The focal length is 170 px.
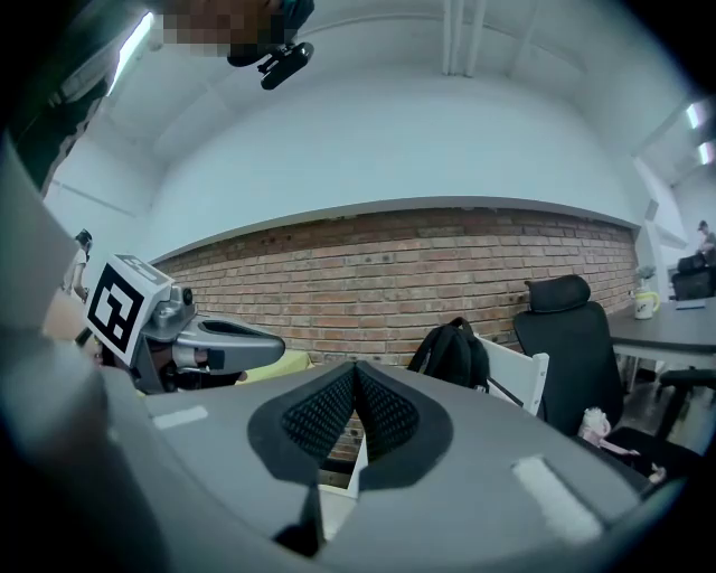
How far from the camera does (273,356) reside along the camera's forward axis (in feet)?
0.496

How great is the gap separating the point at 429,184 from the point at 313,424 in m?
0.844

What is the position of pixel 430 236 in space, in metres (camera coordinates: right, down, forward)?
(0.339, -0.210, 0.760)

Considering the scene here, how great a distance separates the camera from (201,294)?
1.013m

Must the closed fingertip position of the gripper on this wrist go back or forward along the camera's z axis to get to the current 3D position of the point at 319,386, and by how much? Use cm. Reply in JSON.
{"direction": "back", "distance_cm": 3.2}

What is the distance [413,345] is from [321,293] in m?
0.496

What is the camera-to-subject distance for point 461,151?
0.654 meters

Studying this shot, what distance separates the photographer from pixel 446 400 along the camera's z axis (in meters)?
0.060

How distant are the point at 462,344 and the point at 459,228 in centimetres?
57.4

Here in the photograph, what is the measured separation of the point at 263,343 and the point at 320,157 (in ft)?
3.226

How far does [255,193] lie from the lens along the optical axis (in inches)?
33.35

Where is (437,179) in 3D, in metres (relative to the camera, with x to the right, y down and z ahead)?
(0.355, -0.455, 0.656)

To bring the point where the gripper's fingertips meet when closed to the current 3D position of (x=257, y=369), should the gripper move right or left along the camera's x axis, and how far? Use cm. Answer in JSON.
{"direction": "left", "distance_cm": 35.6}

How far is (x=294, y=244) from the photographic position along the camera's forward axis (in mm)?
896

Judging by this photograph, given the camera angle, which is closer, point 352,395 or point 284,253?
point 352,395

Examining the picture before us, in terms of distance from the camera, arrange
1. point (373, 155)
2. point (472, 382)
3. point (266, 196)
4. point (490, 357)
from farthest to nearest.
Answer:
point (266, 196), point (373, 155), point (490, 357), point (472, 382)

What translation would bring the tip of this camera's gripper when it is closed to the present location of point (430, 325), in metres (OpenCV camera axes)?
(0.322, 0.145, 0.598)

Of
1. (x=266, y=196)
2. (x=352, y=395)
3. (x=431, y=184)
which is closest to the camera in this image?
(x=352, y=395)

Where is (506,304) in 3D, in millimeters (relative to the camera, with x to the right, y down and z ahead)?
(690, 115, 643)

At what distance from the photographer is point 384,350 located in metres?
0.727

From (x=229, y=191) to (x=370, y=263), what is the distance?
107.7 centimetres

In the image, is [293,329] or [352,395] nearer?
[352,395]

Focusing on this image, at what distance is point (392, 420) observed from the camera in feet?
0.223

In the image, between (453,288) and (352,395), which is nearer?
(352,395)

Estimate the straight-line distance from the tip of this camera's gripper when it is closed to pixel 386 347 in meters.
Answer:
0.682

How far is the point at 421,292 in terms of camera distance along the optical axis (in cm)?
73.3

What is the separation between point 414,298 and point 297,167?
93.2cm
